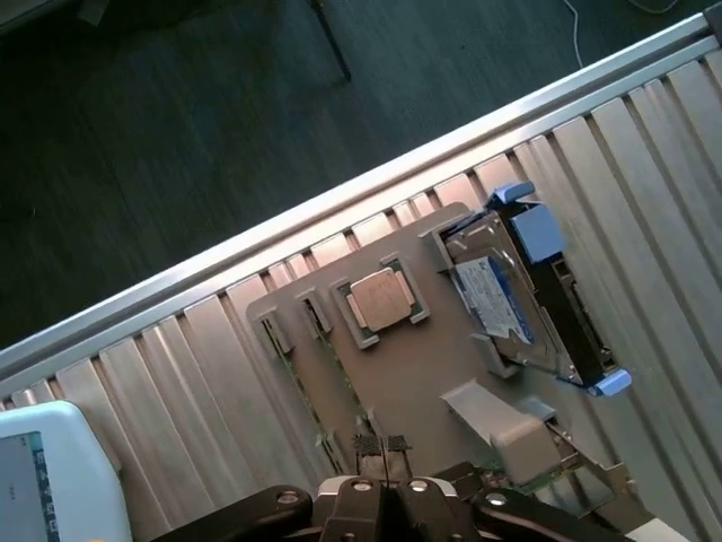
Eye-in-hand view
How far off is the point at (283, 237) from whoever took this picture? 0.386m
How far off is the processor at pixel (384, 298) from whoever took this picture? 0.361m
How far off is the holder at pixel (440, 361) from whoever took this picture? 0.374m
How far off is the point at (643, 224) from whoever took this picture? 0.396m
